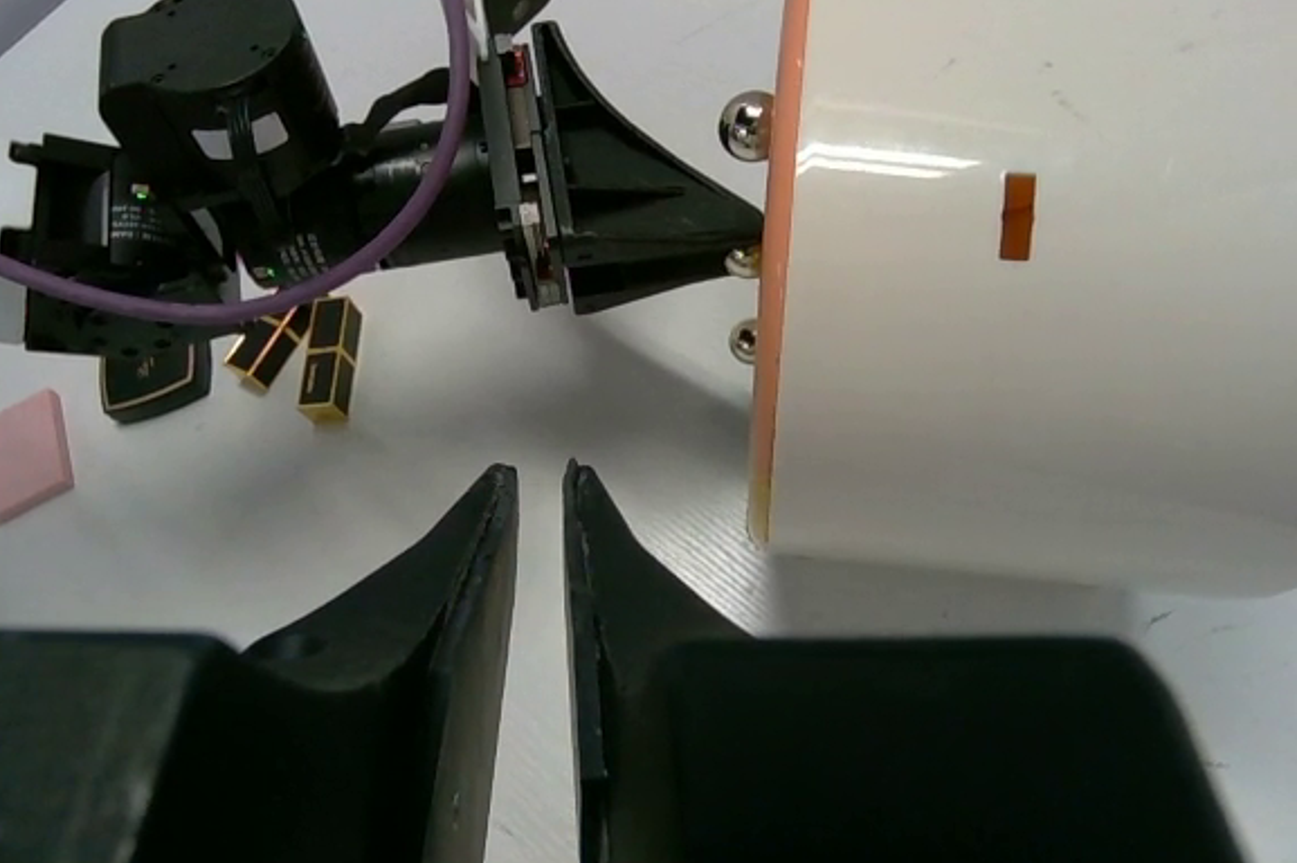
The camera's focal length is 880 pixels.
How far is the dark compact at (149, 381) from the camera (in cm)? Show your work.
Real size: about 7.0 cm
Edges: (101, 396), (210, 363)
Size in the image = sqrt((210 - 101)^2 + (396 - 363)^2) = 114 px
Distance = focal length * real size / size in the image = 880 * 7.0 / 114 = 54.0 cm
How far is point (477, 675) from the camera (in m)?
0.100
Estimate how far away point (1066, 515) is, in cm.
25.3
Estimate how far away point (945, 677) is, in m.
0.033
